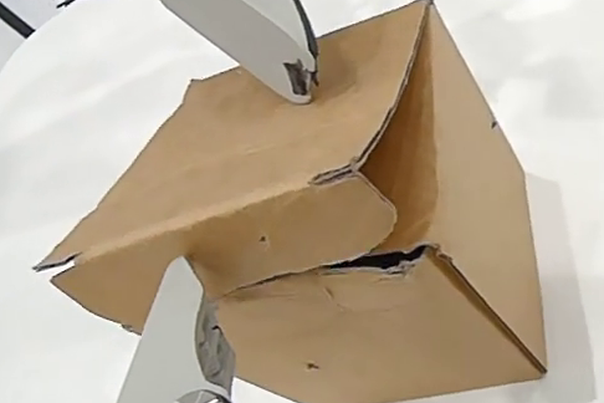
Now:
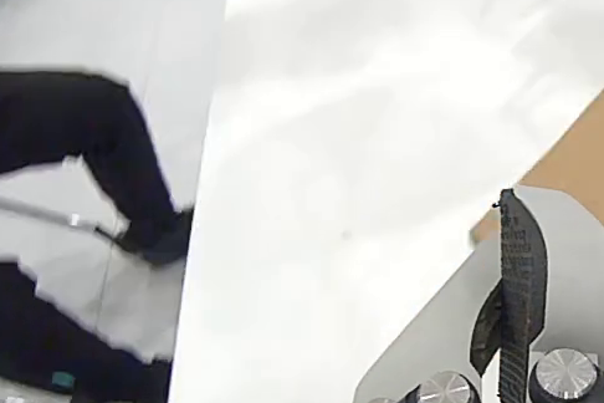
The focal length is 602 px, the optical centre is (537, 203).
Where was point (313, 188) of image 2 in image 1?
hidden
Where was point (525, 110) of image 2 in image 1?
hidden
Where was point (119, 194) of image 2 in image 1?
hidden
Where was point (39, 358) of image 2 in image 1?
out of view
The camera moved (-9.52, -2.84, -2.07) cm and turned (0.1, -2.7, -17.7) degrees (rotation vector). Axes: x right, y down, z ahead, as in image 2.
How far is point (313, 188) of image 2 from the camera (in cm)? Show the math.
In image 1: hidden, so can't triangulate
Estimated depth ~ 32.5 cm
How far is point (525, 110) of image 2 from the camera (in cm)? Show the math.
In image 1: hidden, so can't triangulate
Estimated depth ~ 33.0 cm
